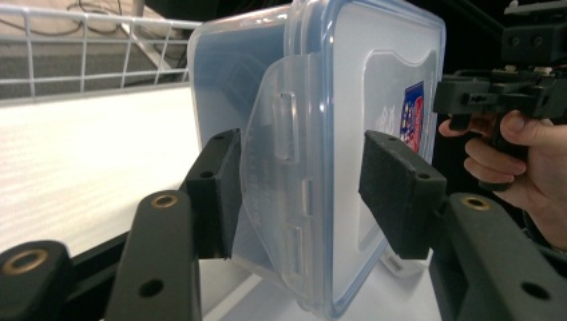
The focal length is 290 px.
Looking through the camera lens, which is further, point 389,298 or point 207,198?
point 389,298

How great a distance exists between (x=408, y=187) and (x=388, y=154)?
1.6 centimetres

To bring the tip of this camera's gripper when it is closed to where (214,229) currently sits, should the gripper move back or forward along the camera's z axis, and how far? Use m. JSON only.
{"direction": "back", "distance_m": 0.027}

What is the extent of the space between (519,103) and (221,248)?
8.99 inches

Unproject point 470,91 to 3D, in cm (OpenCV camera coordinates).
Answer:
(13.3, -4.8, 20.3)

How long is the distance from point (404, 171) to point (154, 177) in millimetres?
383

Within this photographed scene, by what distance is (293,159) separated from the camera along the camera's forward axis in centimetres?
11.9

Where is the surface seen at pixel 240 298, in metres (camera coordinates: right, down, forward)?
(-0.048, 0.160, 0.331)

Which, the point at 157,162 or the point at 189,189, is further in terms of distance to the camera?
the point at 157,162

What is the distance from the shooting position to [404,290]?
18.97 inches

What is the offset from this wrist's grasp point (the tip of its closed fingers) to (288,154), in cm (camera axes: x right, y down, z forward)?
(-0.8, -0.9, 0.7)

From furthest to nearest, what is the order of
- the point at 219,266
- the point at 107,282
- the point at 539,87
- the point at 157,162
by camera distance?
the point at 157,162 > the point at 219,266 > the point at 539,87 > the point at 107,282

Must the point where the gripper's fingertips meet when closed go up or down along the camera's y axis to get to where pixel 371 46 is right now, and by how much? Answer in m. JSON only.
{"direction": "up", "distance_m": 0.063}

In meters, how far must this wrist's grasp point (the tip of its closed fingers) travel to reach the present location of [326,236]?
0.028

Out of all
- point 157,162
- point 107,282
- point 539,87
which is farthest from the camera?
point 157,162

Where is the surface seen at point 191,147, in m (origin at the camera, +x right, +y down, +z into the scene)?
(-0.147, -0.020, 0.471)

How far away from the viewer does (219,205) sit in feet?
0.274

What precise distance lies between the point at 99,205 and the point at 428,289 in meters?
0.536

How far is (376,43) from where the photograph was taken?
5.84 inches

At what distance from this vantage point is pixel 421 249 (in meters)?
0.085

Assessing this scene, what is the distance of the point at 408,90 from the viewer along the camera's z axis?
0.201 m

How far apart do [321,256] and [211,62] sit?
108mm

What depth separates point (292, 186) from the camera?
123mm

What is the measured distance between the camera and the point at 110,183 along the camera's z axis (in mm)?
366

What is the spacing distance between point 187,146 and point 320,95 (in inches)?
15.90

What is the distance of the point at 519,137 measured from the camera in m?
0.216

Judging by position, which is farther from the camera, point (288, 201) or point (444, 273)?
point (288, 201)
